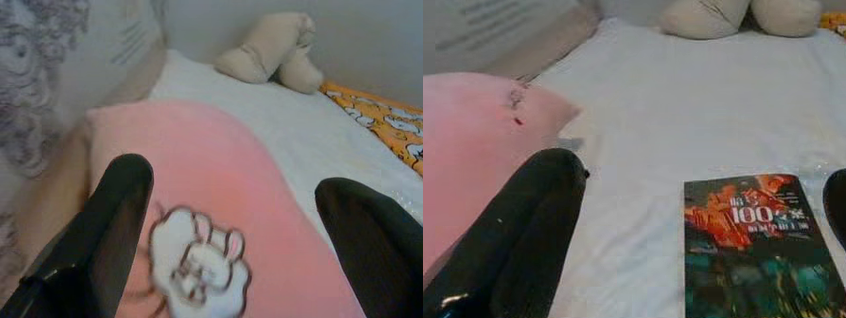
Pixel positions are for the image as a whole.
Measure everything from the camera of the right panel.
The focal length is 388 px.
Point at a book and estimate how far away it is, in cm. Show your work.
Position in the image: (760, 250)
Edges: (684, 254), (829, 253)
Span in pixels = sqrt((829 - 684)^2 + (254 - 253)^2) = 145 px
Actual span: about 14.6 cm
Depth = focal length * actual span / span in pixels = 388 * 14.6 / 145 = 39.1 cm
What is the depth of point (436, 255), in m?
0.25
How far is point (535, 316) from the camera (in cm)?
7.2
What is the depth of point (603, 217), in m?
0.46
